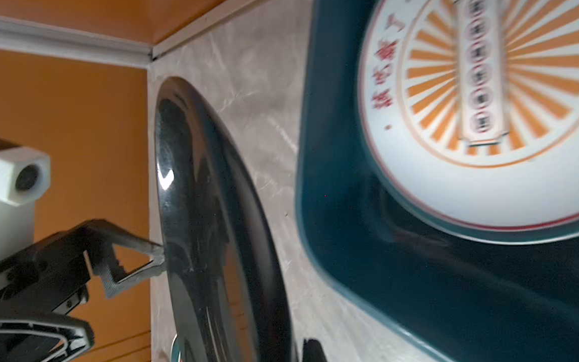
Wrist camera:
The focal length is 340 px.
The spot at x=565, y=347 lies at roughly 7.0 in from the camera.
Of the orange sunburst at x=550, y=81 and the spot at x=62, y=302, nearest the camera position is the orange sunburst at x=550, y=81.
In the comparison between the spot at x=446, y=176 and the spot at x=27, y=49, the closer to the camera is the spot at x=446, y=176.
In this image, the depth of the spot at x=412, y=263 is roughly 9.8 in.
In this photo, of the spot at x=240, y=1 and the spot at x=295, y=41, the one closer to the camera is the spot at x=295, y=41.
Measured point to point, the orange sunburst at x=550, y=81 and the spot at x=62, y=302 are 14.3 in apart.
